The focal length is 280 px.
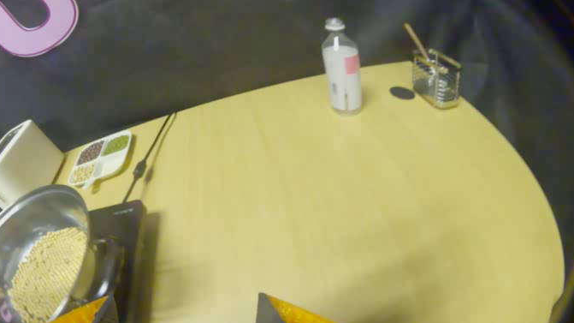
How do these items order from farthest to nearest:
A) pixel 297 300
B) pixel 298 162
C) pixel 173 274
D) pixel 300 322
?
1. pixel 298 162
2. pixel 173 274
3. pixel 297 300
4. pixel 300 322

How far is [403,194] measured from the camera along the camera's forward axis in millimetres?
371

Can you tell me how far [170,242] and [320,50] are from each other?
552 mm

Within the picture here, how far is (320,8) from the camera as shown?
51.5 cm

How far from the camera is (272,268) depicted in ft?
1.02

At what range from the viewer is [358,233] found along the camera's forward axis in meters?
0.34

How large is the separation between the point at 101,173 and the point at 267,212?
35.6cm

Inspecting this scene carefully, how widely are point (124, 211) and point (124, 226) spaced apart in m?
0.03

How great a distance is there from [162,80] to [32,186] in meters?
0.41

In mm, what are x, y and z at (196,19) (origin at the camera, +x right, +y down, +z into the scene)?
(-151, -333, 473)

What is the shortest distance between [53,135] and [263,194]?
0.59 meters

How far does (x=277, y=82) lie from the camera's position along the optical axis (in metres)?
0.64

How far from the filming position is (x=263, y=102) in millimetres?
596

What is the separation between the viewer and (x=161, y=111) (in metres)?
0.61

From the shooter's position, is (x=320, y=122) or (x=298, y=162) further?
(x=320, y=122)

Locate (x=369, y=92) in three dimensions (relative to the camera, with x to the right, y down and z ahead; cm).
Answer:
(19.3, -17.0, 57.4)

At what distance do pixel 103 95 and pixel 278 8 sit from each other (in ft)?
1.50

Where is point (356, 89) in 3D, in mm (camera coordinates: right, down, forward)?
(135, -146, 481)

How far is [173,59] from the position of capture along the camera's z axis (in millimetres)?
524

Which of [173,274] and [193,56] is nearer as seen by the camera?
[173,274]

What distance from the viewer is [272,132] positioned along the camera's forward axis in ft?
1.68

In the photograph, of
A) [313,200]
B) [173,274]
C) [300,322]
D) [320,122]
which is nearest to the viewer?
[300,322]
